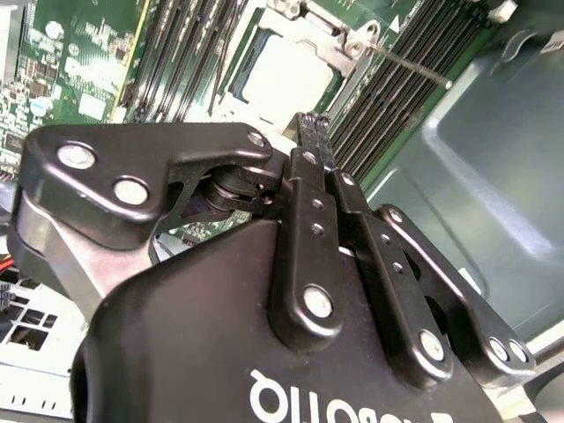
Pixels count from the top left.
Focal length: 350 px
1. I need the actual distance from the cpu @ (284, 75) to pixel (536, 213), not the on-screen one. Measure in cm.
roughly 14.2 cm
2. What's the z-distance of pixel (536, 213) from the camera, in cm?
roughly 14.7 cm
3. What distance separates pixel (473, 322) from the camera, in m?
roughly 0.096 m
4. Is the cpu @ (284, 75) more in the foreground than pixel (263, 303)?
no
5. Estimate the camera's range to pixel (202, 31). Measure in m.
roughly 0.188 m
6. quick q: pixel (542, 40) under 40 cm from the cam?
yes
